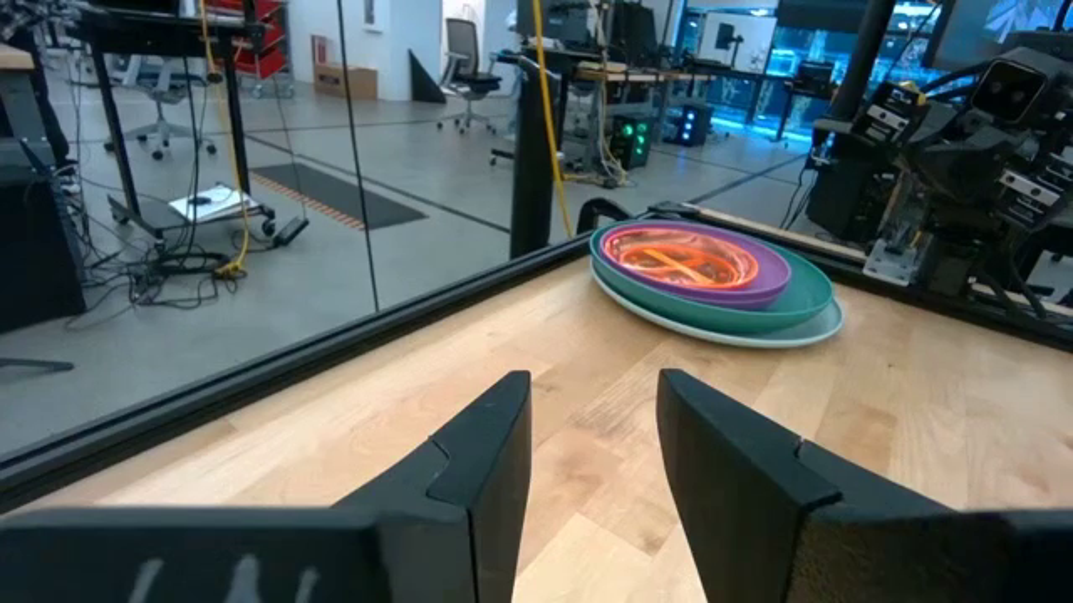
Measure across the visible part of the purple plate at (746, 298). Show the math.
Actual size: about 19.2 cm
Edge pixels: (600, 238), (787, 284)
Size in the image = sqrt((787 - 600)^2 + (284 - 238)^2) = 193 px
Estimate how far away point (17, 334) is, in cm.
191.4
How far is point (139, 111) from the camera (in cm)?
404.0
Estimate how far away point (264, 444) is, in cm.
32.4
